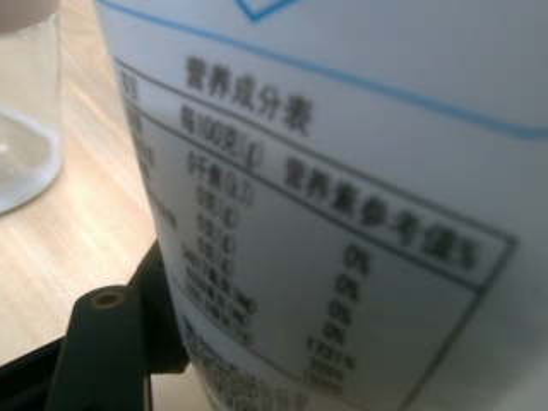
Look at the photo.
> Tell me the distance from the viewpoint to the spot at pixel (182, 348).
roughly 0.077 m
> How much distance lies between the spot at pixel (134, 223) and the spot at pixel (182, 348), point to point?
roughly 0.106 m
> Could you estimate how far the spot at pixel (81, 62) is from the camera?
roughly 0.236 m
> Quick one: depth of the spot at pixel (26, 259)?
roughly 0.141 m
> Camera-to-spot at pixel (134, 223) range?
roughly 0.170 m
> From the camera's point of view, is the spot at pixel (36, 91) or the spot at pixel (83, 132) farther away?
the spot at pixel (83, 132)
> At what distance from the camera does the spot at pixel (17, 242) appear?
roughly 0.144 m
